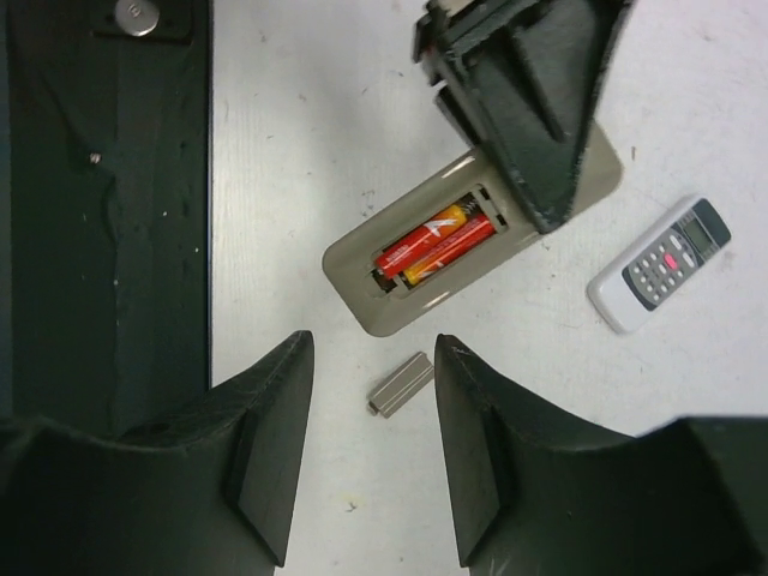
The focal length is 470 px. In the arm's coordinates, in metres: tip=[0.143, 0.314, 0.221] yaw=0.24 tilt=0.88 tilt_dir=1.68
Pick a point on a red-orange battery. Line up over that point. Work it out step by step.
Red-orange battery: pixel (478, 228)
Spot straight below the gripper: (333, 311)
Error right in the image ≈ 0.051 m
Error up in the image ≈ 0.043 m
Image right, in the arm's axes = (cos(yaw), sin(yaw)) = (cos(0.24), sin(0.24)) = (0.971, 0.238)
Image up, in the arm's axes = (-sin(yaw), cos(yaw)) = (-0.238, 0.971)
Move = error right × image right + error up × image up = 0.051 × (0.971, 0.238) + 0.043 × (-0.238, 0.971) = (0.039, 0.054) m
New position = tip + move = (0.143, 0.314) + (0.039, 0.054) = (0.182, 0.368) m
Distance to move = √(0.039² + 0.054²) = 0.067 m
Lined up before moving (within 0.02 m)? 0.067 ≥ 0.02, so no
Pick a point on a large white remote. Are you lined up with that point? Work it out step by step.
Large white remote: pixel (681, 243)
Spot straight below the gripper: (333, 311)
Error right in the image ≈ 0.286 m
Error up in the image ≈ 0.057 m
Image right, in the arm's axes = (cos(yaw), sin(yaw)) = (cos(0.24), sin(0.24)) = (0.971, 0.238)
Image up, in the arm's axes = (-sin(yaw), cos(yaw)) = (-0.238, 0.971)
Move = error right × image right + error up × image up = 0.286 × (0.971, 0.238) + 0.057 × (-0.238, 0.971) = (0.264, 0.123) m
New position = tip + move = (0.143, 0.314) + (0.264, 0.123) = (0.407, 0.437) m
Distance to move = √(0.264² + 0.123²) = 0.291 m
Lined up (within 0.02 m)? 0.291 ≥ 0.02, so no
